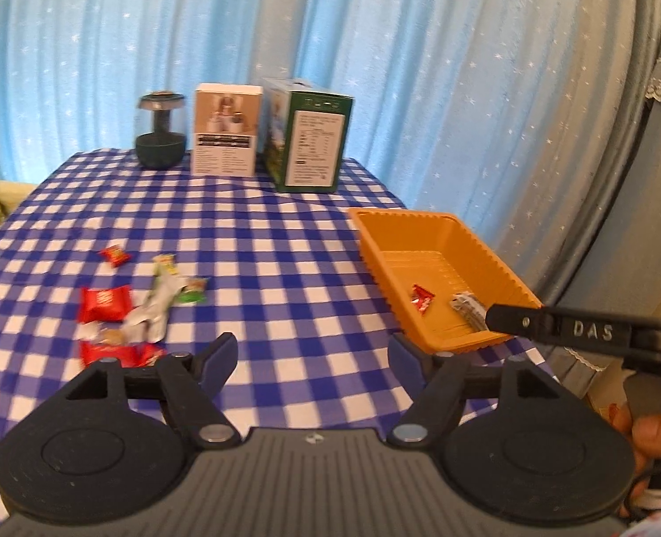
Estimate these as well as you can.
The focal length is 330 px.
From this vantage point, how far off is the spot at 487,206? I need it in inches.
Estimated at 42.7 inches.
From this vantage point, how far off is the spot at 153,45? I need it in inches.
Estimated at 26.9 inches.
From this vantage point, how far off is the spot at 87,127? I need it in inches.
Estimated at 32.1 inches.
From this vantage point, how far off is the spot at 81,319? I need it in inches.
Estimated at 10.9 inches.
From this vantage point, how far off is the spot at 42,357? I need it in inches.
Estimated at 9.5 inches.
